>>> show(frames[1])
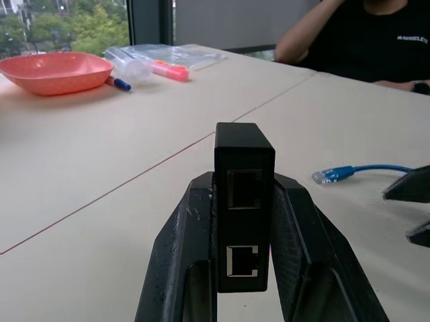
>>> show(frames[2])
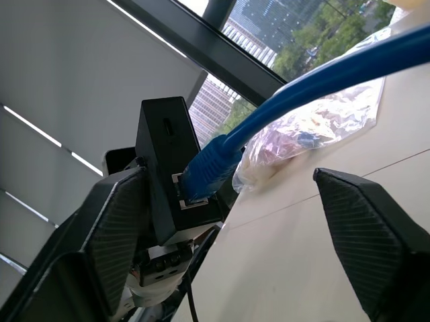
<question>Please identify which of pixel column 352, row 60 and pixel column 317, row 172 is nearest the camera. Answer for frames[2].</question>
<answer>Pixel column 352, row 60</answer>
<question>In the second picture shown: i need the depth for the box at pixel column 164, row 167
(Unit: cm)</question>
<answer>Approx. 10.7 cm</answer>
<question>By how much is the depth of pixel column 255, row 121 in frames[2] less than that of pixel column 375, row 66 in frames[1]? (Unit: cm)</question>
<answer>73.9 cm</answer>
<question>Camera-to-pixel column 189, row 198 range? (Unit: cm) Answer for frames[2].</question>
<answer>Approx. 10.1 cm</answer>
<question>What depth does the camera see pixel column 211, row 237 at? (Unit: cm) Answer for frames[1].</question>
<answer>Approx. 6.2 cm</answer>
